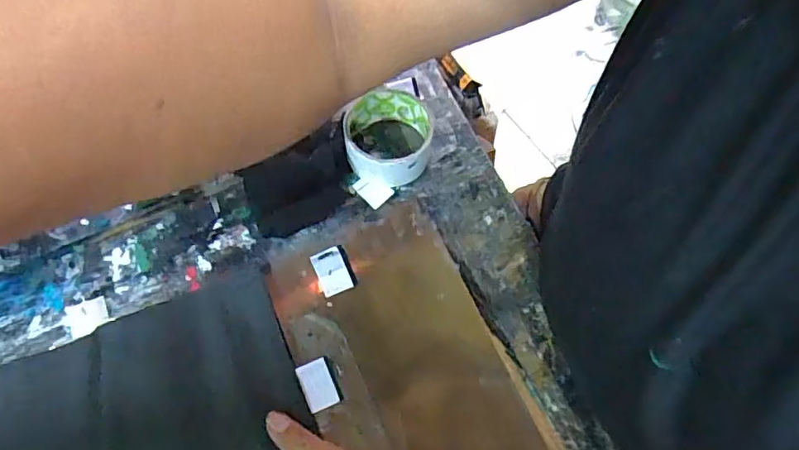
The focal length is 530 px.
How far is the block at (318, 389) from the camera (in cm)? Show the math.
Edges: (308, 362), (327, 408)
Physical span: about 4.2 cm
Span in pixels = sqrt((327 - 308)^2 + (408 - 362)^2) = 50 px
Depth = focal length * physical span / span in pixels = 530 * 4.2 / 50 = 44.5 cm
